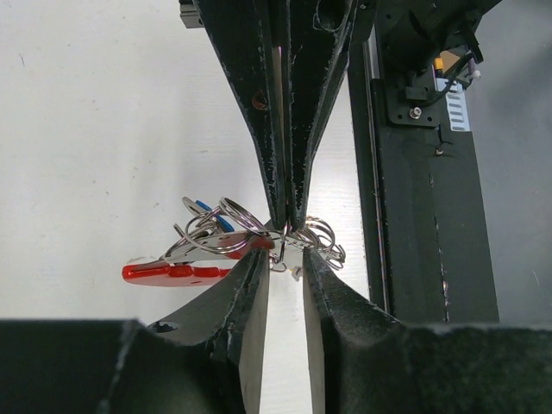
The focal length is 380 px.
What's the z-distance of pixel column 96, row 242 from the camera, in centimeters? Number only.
35.4
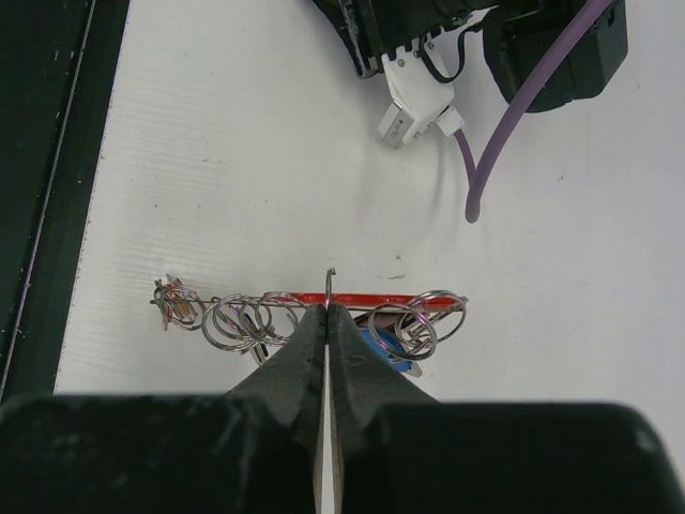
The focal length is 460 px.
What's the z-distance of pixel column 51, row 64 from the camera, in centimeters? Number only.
30.6
